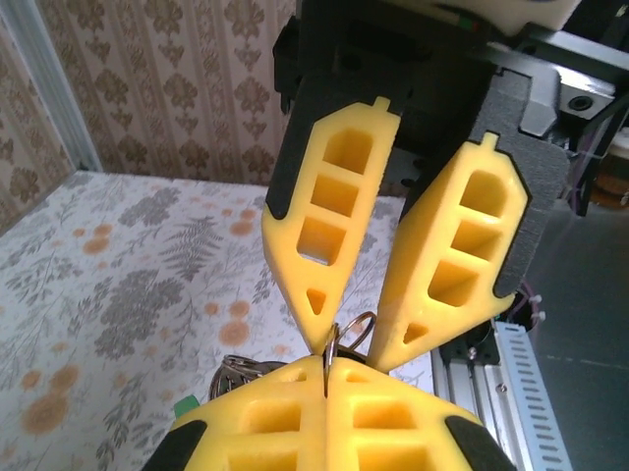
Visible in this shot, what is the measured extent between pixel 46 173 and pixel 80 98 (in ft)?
0.547

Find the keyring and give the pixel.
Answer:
(360, 327)

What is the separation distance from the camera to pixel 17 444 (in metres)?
0.397

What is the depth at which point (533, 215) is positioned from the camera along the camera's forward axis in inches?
3.73

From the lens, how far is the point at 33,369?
46.0 cm

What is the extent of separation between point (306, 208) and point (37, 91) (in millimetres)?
880

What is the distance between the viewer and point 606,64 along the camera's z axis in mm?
101

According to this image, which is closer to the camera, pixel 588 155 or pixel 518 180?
pixel 518 180

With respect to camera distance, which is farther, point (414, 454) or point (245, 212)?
point (245, 212)

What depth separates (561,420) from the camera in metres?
0.423

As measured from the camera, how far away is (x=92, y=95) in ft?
2.504

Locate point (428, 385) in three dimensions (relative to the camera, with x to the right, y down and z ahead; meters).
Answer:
(0.131, 0.178, 0.453)

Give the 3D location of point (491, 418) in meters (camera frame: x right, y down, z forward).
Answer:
(0.195, 0.204, 0.424)

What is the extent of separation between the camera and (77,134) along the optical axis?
2.646 ft

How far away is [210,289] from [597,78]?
0.526 metres

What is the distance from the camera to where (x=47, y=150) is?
77.1 cm

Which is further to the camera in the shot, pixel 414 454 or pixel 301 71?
pixel 301 71

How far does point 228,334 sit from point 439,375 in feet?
0.892
